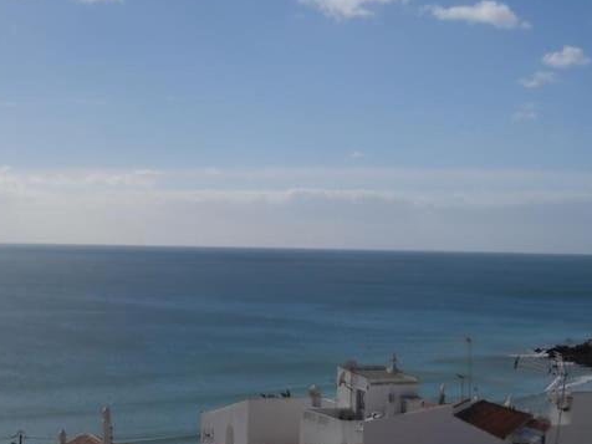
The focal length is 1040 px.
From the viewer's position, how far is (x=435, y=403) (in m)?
37.4

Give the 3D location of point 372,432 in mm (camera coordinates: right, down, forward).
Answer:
(2081, 5747, 28497)

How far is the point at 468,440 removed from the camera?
27777mm

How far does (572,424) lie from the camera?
3673 cm

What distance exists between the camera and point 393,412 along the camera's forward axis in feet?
121

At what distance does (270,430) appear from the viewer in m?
39.8

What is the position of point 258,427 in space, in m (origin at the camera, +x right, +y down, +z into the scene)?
(-1.45, 7.85, 39.56)

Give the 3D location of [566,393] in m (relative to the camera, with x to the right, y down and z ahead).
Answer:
(9.81, 6.27, 38.60)

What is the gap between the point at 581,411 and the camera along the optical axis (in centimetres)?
3680

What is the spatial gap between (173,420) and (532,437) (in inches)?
1860

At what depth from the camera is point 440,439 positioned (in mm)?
28021

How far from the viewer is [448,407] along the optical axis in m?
28.2

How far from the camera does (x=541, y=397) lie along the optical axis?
79.3 m
